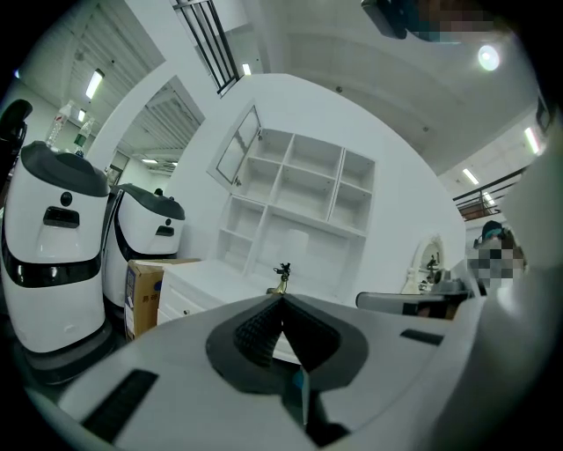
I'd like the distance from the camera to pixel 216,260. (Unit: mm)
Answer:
953 millimeters
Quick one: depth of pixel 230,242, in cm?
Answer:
110.1 centimeters
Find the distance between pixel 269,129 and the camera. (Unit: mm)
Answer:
968 millimeters
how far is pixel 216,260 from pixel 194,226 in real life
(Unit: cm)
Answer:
50.7 centimeters
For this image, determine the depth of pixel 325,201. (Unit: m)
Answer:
1.074 meters
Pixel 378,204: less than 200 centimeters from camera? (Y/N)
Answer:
Y
